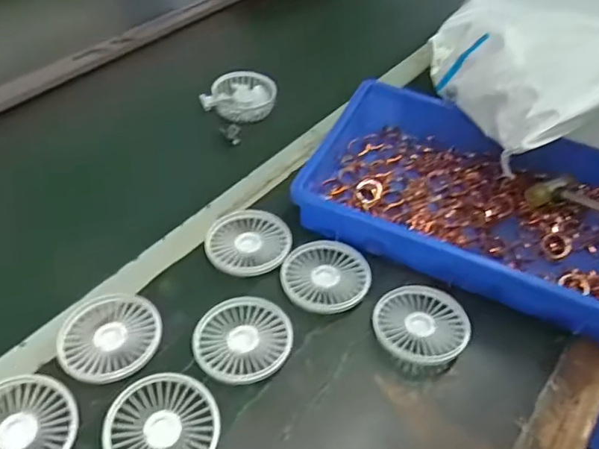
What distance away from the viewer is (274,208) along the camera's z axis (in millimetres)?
596

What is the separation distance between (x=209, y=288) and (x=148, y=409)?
0.416ft

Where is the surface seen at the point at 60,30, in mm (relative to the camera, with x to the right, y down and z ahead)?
(-470, -380, 1022)

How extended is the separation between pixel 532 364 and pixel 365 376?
172 mm

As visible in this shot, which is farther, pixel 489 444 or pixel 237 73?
pixel 237 73

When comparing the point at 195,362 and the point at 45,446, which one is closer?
the point at 45,446

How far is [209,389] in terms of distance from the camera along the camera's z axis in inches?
17.47

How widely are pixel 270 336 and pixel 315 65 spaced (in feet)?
1.696

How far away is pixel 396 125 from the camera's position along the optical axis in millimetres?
698

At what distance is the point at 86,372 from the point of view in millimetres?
444

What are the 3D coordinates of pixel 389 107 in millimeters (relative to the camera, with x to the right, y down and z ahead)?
(119, -154, 695)

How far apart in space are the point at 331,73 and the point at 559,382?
1.799 feet

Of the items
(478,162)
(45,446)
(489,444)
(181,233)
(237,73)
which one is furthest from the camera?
(237,73)

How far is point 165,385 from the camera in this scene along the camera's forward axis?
17.60 inches

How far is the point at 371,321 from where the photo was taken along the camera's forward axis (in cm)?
50.9

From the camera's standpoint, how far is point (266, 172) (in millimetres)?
661

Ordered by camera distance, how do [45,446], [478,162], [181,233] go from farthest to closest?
1. [478,162]
2. [181,233]
3. [45,446]

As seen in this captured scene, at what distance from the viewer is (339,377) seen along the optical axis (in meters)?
0.473

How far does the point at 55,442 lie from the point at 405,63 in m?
0.690

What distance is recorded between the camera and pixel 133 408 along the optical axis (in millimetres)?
430

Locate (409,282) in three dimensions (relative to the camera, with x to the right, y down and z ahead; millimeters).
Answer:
(115, 60, 548)

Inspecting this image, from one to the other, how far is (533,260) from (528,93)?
177 millimetres

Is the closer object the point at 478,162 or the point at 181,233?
the point at 181,233
